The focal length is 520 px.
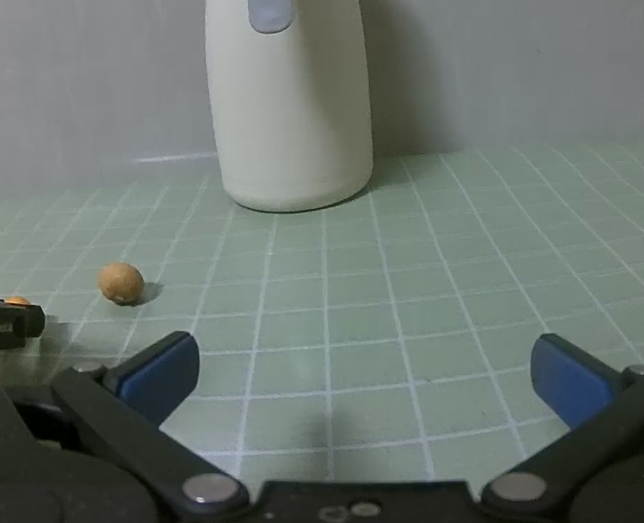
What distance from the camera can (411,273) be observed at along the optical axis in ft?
1.04

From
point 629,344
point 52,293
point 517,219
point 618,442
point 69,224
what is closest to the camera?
point 618,442

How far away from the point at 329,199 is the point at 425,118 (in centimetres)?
16.5

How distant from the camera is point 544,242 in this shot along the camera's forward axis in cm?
33.3

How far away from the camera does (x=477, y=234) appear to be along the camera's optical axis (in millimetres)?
351

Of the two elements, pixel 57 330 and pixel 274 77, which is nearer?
pixel 57 330

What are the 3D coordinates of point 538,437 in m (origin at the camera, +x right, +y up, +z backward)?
(0.086, -0.073, -0.192)

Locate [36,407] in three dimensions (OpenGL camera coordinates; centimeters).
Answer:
(-5.3, -2.8, -8.4)

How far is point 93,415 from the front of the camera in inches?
3.04

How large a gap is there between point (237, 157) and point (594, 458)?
0.38 m

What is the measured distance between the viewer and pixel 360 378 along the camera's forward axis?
0.24m

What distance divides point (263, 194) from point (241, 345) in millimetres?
167

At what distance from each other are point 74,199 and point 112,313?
241 mm

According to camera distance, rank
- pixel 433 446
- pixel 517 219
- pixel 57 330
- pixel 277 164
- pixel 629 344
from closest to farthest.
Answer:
1. pixel 433 446
2. pixel 629 344
3. pixel 57 330
4. pixel 517 219
5. pixel 277 164

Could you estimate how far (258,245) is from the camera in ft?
1.23

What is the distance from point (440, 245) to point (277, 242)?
11.5 centimetres

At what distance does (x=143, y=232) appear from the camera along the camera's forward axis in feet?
1.34

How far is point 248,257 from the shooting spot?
0.36m

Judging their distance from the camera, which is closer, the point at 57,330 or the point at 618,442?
the point at 618,442

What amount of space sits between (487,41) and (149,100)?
35.2cm

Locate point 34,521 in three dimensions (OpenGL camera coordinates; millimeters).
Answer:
(-34, -31, -49)

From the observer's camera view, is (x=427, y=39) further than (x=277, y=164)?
Yes

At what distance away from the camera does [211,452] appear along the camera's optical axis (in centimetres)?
20.8
